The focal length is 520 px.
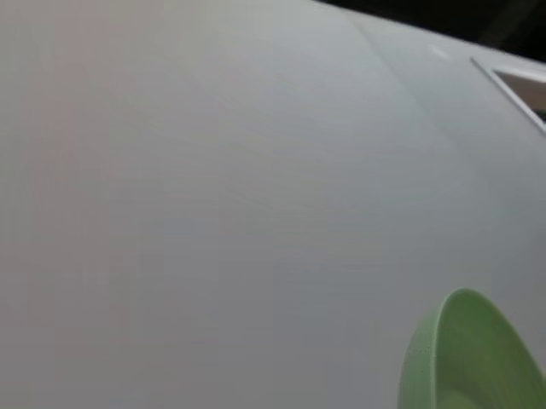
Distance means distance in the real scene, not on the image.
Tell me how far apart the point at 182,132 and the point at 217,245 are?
0.10 meters

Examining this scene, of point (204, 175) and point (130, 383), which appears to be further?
point (204, 175)

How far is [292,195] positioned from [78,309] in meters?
0.17

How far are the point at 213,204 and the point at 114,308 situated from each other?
0.10 metres

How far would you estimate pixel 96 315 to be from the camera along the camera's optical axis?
24.9 centimetres

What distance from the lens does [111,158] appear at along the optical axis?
32.2 centimetres

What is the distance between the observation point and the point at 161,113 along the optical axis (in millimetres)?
373

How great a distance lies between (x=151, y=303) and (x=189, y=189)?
91 mm

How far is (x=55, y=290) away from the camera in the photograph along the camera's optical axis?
0.25 metres

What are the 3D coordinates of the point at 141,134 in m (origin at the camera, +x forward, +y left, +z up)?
(0.349, 0.084, 0.049)

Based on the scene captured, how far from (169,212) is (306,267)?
3.66 inches

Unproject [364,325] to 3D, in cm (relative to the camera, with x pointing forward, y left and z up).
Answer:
(31.9, -6.0, -7.3)

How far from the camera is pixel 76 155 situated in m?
0.31

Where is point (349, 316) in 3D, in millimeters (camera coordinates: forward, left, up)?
(318, -50, -67)

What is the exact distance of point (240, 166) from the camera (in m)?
0.37

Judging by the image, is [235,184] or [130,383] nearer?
[130,383]

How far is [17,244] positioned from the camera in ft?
0.84

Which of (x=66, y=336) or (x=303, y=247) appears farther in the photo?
(x=303, y=247)

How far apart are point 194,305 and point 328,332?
81mm

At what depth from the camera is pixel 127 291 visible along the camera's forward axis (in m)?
0.26

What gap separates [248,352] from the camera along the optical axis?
0.27m
